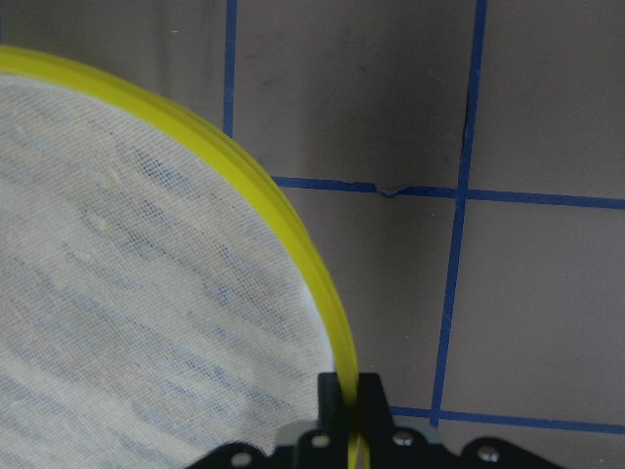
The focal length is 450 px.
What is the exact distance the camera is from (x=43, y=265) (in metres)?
0.173

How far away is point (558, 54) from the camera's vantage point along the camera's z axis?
425mm

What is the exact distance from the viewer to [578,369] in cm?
47.2

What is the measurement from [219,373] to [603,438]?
0.487m

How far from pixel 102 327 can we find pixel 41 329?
0.025 meters

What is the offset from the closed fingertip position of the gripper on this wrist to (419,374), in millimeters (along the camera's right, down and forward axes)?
(100, 92, 324)

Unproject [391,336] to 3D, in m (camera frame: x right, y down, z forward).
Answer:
(0.081, 0.108, 0.479)

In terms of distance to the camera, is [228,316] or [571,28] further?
[571,28]

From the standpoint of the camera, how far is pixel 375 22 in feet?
1.415

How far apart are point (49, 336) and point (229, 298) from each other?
7.5 cm

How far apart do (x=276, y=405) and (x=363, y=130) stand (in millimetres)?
324

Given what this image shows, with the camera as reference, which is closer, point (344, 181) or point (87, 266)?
point (87, 266)

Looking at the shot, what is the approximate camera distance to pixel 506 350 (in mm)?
473

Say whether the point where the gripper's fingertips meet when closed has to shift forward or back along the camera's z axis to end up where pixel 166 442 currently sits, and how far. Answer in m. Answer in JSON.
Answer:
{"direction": "forward", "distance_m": 0.022}

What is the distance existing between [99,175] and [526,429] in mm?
500

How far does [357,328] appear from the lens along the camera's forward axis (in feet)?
1.576

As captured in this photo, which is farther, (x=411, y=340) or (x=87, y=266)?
(x=411, y=340)

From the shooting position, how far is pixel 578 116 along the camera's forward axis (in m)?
0.433

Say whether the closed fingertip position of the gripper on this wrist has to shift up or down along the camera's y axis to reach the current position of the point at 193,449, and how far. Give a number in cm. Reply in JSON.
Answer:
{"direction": "down", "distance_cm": 2.9}

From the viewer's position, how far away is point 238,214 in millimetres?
164

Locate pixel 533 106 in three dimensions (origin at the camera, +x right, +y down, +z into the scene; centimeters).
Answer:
(21.0, -12.2, 43.4)

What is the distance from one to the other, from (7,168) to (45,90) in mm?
35

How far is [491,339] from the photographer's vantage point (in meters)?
0.473

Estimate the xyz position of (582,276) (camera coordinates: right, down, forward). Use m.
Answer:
(0.270, 0.042, 0.456)

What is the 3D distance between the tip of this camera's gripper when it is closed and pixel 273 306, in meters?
0.043
